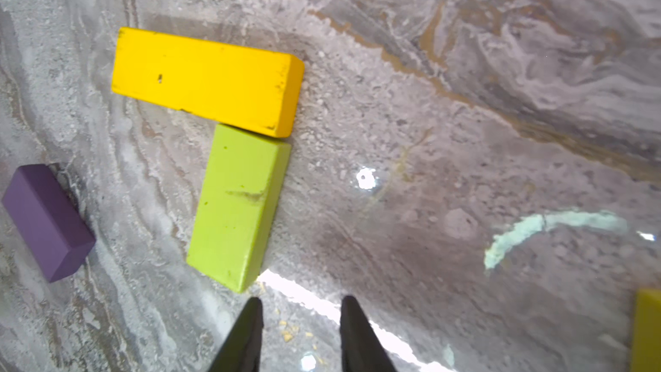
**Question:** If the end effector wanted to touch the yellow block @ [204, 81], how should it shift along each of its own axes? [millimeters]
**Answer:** 40 mm to the left, 58 mm up and 57 mm forward

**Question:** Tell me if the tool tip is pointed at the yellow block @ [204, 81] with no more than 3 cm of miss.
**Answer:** No

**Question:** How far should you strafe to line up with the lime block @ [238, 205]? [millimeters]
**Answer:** 25 mm to the left

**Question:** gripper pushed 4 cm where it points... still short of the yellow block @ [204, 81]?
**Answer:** Yes

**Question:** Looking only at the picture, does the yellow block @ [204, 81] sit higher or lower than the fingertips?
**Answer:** Higher

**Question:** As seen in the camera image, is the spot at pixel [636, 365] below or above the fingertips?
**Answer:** Below

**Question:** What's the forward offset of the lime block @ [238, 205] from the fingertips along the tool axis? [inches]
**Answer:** 1.3 in

